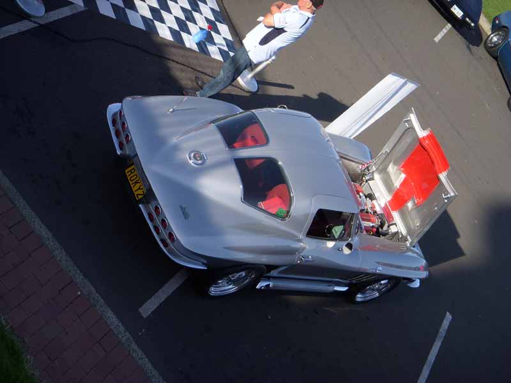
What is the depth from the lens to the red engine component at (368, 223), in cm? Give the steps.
Opposite edges: (369, 213), (369, 234)
True size parallel to the image plane: about 22.8 cm
Size in pixels = 234 - 213 = 21 px
Focal length: about 1120 px
Depth = focal length * true size / size in pixels = 1120 * 22.8 / 21 = 1216.0 cm
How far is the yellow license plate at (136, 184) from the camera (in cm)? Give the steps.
Opposite edges: (128, 165), (142, 198)
True size parallel to the image plane: about 31.3 cm
Size in pixels = sqrt((142 - 128)^2 + (198 - 165)^2) = 36 px
Depth = focal length * true size / size in pixels = 1120 * 31.3 / 36 = 973.8 cm
